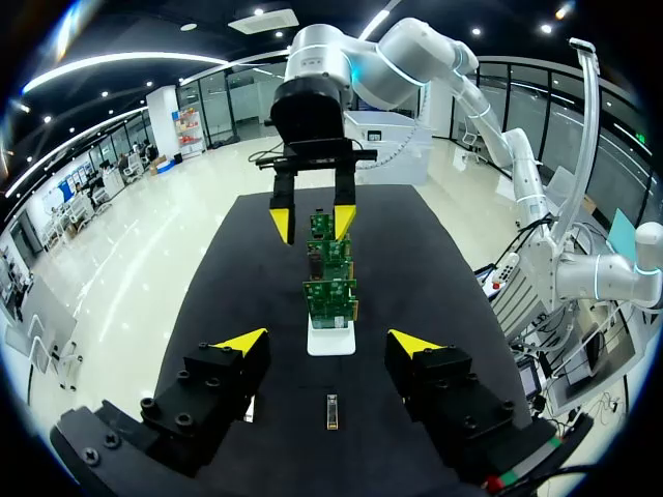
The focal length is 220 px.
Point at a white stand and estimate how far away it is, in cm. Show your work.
Pixel: (325, 341)
Opposite edges: (308, 335), (355, 337)
Size in the image = √((355 - 308)² + (337 - 335)²) = 47 px
Real size ≈ 8.0 cm
Distance = focal length · real size / size in the image = 220 · 8.0 / 47 = 37.4 cm
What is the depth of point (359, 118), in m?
2.456
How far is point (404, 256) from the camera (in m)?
0.507
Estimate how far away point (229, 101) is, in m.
4.291
